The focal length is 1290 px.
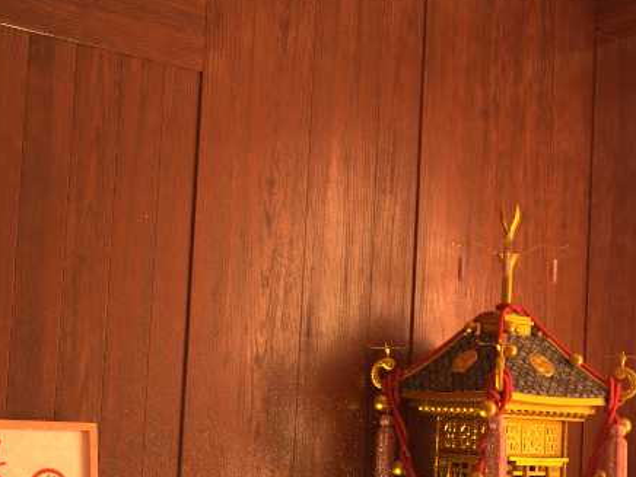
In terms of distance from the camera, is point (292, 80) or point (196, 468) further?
point (292, 80)

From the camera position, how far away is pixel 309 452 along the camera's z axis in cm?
384

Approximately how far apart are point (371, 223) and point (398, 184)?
175 mm

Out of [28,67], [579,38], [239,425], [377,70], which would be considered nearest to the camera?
[28,67]

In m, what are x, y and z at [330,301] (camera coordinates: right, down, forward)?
(0.04, 0.19, 3.94)

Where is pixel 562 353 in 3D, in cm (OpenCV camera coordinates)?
(74, 35, 388)

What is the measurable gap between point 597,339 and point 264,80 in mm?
1599

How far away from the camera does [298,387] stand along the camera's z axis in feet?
12.6

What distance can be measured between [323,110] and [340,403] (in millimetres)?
896

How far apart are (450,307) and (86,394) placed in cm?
130

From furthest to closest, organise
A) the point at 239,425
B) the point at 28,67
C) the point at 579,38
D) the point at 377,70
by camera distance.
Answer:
the point at 579,38, the point at 377,70, the point at 239,425, the point at 28,67

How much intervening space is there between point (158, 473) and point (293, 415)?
18.6 inches

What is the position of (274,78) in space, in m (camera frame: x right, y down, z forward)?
(-0.12, -0.47, 3.89)

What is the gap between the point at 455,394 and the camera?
12.2ft

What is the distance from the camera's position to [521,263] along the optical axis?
174 inches

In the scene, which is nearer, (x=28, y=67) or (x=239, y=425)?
(x=28, y=67)

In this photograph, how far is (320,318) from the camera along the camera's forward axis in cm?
391

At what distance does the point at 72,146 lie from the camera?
3.50 metres

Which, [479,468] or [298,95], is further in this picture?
[298,95]

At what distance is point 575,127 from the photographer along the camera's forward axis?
4.63m

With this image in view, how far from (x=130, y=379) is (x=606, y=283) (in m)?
1.93

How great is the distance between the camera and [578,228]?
15.1 feet

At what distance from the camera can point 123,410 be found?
138 inches
